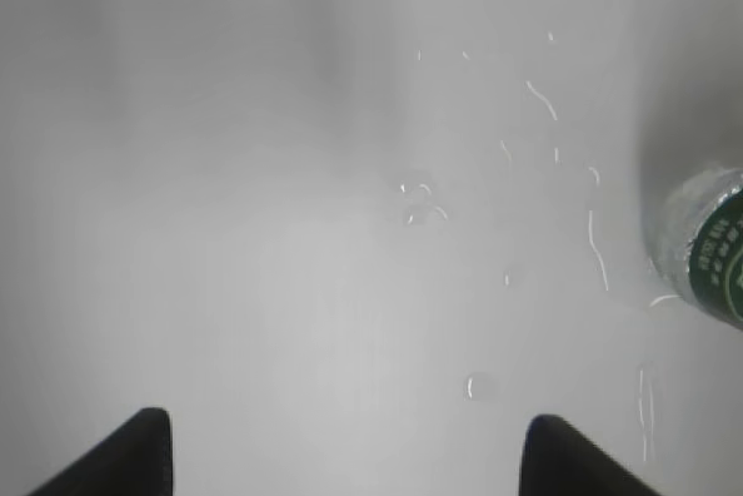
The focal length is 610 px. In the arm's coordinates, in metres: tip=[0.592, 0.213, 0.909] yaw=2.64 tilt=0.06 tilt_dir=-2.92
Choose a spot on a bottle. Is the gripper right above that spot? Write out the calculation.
Bottle: pixel (697, 232)
Going straight down, the gripper lands at: (338, 260)
Gap right in the picture ≈ 0.124 m
Gap up in the picture ≈ 0.019 m
Picture right, in the arm's axes = (cos(yaw), sin(yaw)) = (cos(2.64), sin(2.64)) = (-0.877, 0.481)
Picture up, in the arm's axes = (-sin(yaw), cos(yaw)) = (-0.481, -0.877)
Move = gap right * picture right + gap up * picture up = 0.124 * (-0.877, 0.481) + 0.019 * (-0.481, -0.877) = (-0.118, 0.043) m
New position = tip + move = (0.592, 0.213) + (-0.118, 0.043) = (0.474, 0.256) m
Length of the move = sqrt((-0.118)^2 + 0.043^2) = 0.126 m
Lined up (within 0.02 m)? 0.126 >= 0.02, so no
